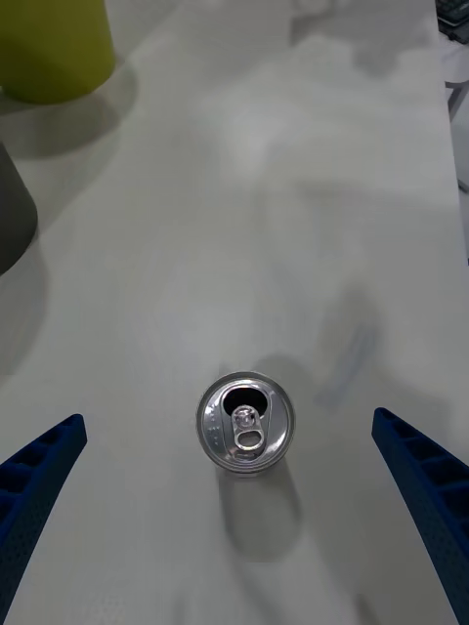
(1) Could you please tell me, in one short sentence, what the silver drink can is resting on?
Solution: The silver drink can is resting on a white tabletop.
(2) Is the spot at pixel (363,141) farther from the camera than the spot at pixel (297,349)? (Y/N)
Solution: Y
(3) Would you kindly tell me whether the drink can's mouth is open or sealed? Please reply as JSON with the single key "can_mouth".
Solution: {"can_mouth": "open"}
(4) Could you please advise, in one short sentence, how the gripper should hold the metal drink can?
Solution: Please grip it gently on opposite sides, as its thin metal walls could dent if squeezed too hard.
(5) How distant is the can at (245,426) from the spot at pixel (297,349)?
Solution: The spot at pixel (297,349) and the can at (245,426) sit about 14 cm from each other.
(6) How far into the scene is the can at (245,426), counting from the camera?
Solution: The can at (245,426) has a depth from the camera of 20 cm.
